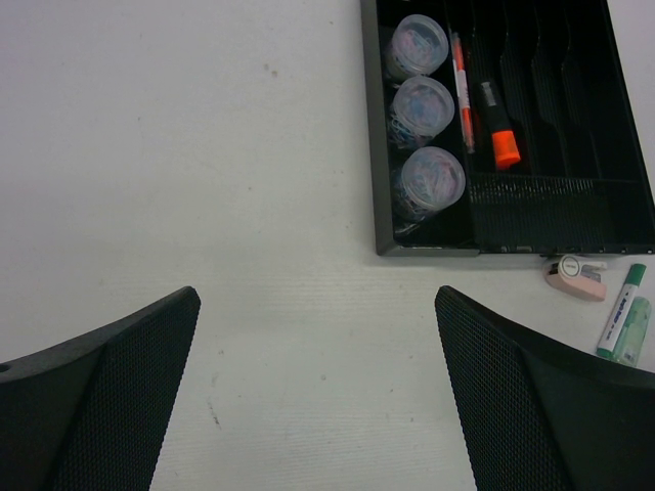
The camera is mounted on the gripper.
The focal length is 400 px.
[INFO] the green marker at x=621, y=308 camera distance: 42.9 cm.
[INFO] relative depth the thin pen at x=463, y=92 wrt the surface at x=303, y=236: 6.5 cm.
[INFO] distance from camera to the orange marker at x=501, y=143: 41.1 cm.
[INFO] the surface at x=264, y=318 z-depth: 35.8 cm.
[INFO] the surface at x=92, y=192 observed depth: 35.2 cm.
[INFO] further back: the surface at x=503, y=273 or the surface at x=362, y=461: The surface at x=503, y=273.
